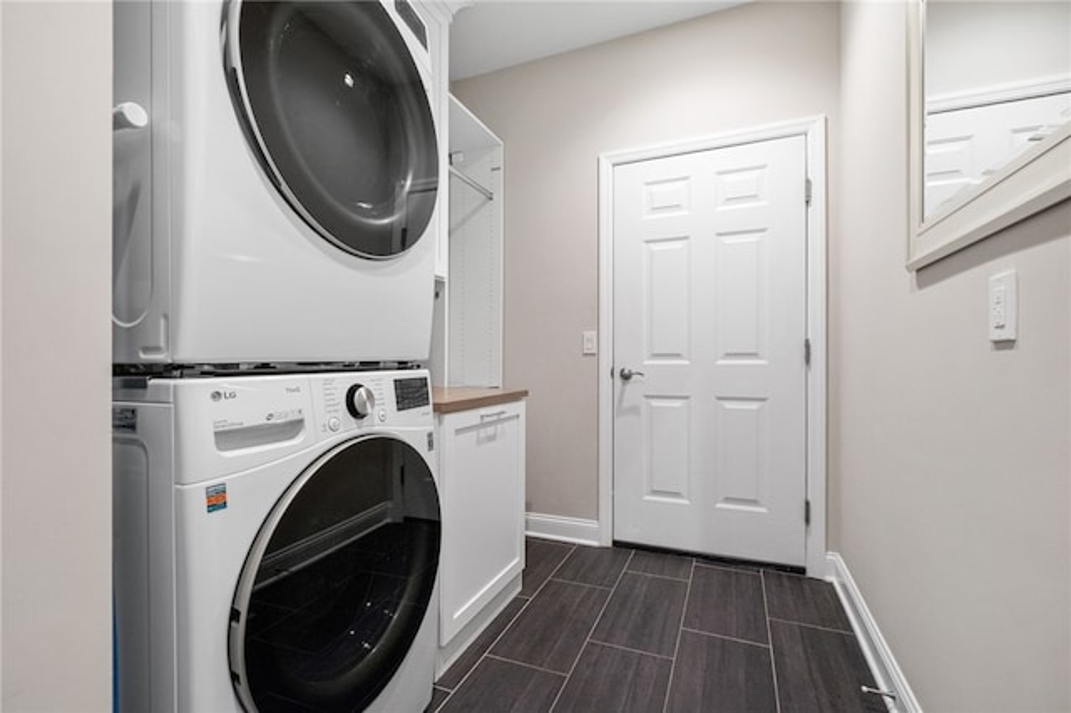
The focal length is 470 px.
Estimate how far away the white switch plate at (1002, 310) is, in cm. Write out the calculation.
Edge pixels: (1003, 272), (1002, 342)
Physical span ~ 11.8 cm
Span in pixels = sqrt((1003 - 1002)**2 + (342 - 272)**2) = 70 px
Depth = focal length * physical span / span in pixels = 470 * 11.8 / 70 = 79.2 cm
